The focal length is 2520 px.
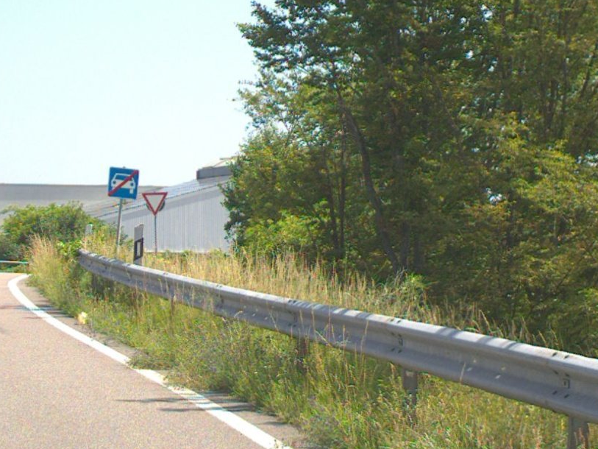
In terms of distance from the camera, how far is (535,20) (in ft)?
115

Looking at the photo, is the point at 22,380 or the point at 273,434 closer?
the point at 273,434

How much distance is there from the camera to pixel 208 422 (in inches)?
702

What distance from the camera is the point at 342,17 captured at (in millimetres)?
42539

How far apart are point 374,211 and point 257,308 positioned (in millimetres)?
19563

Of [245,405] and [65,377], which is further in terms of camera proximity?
[65,377]

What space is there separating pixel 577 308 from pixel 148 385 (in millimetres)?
12755

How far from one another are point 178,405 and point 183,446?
3167mm

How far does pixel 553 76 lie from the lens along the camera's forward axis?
1311 inches

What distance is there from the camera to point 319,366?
68.4 feet

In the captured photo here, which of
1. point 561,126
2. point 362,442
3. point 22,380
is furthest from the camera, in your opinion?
point 561,126

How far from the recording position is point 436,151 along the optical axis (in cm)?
3528

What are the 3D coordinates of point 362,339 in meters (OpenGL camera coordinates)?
(0.47, -0.85, -18.78)

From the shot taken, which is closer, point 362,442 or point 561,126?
point 362,442

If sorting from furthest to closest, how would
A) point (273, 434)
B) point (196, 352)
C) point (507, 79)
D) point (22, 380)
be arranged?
point (507, 79)
point (196, 352)
point (22, 380)
point (273, 434)

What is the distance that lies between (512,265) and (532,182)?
3.70 feet

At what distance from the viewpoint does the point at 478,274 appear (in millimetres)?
33779

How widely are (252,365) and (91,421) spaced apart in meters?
2.99

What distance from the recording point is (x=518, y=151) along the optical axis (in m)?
36.9

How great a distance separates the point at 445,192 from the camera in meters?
35.1

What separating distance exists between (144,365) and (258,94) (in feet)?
108

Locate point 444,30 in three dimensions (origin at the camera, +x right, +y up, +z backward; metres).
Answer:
(2.04, 2.69, -35.43)

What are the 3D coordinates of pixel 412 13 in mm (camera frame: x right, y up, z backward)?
(1558, 2894, -34978)
